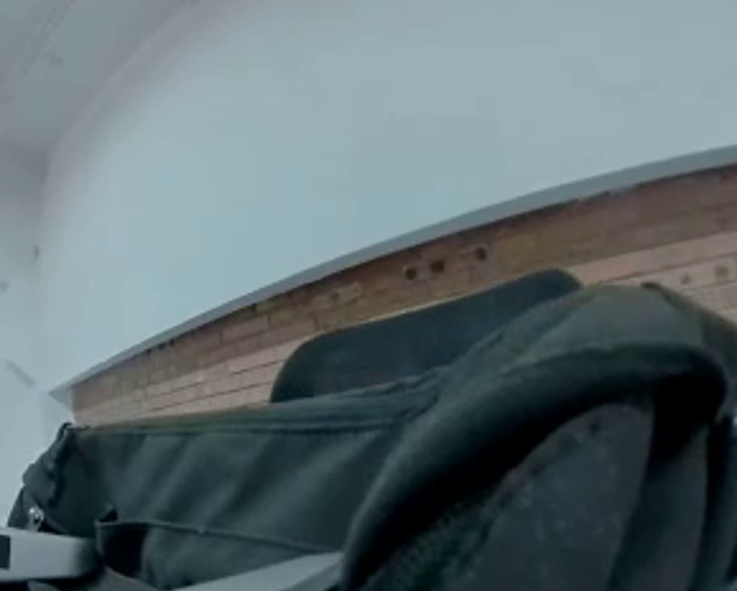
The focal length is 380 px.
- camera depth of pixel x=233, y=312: 50.7 in.
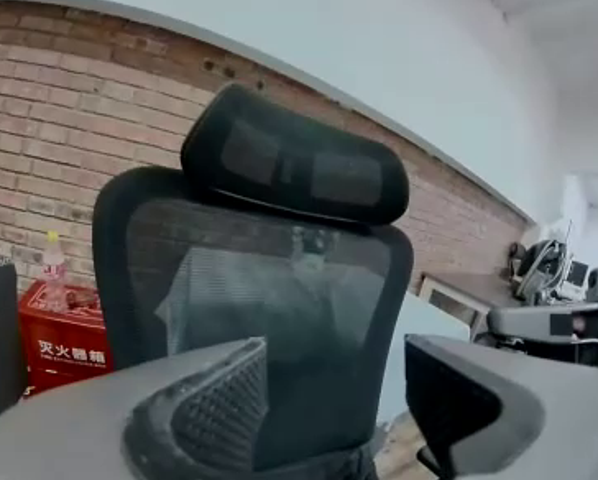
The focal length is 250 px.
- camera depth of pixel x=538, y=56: 51.1 in.
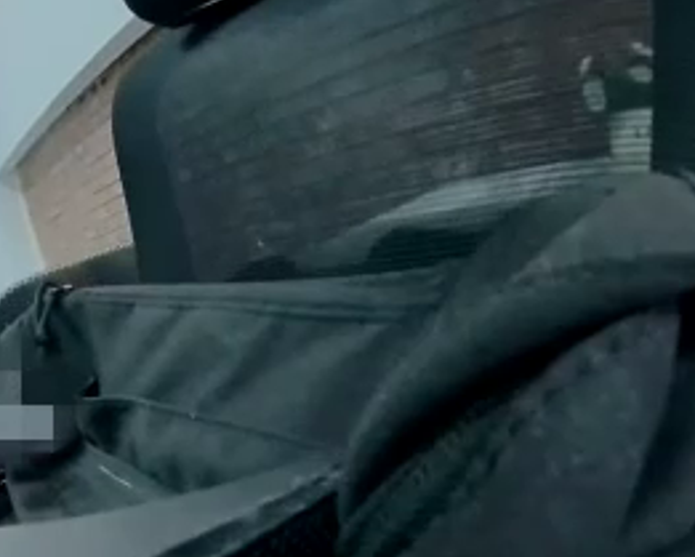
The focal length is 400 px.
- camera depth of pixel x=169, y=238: 14.4 in.
